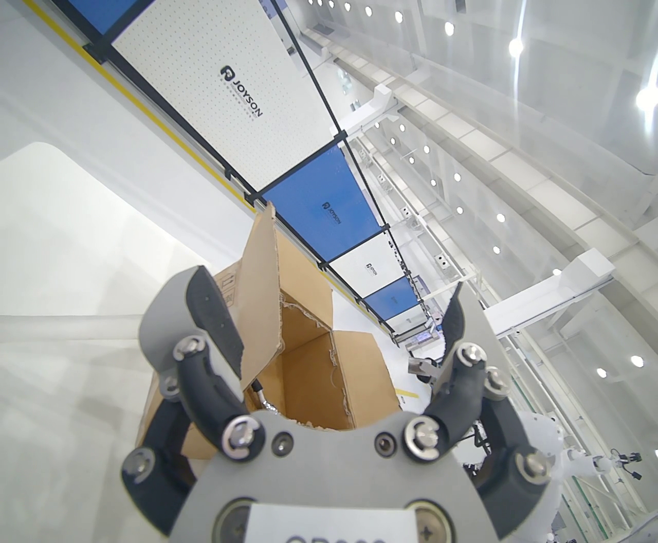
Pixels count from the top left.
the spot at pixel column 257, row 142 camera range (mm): 2122
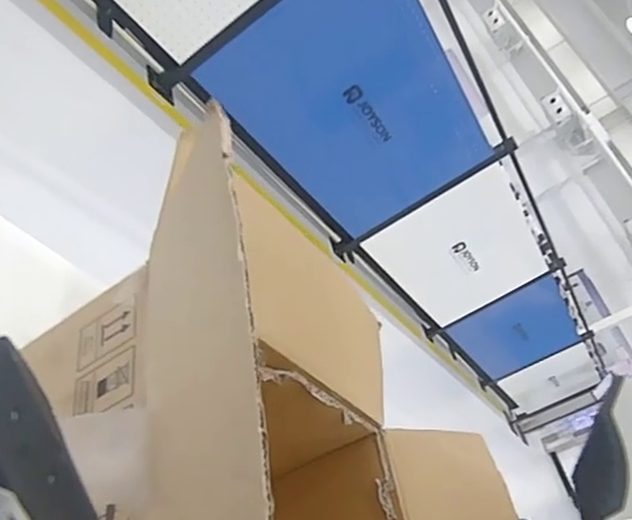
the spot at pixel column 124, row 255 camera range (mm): 1734
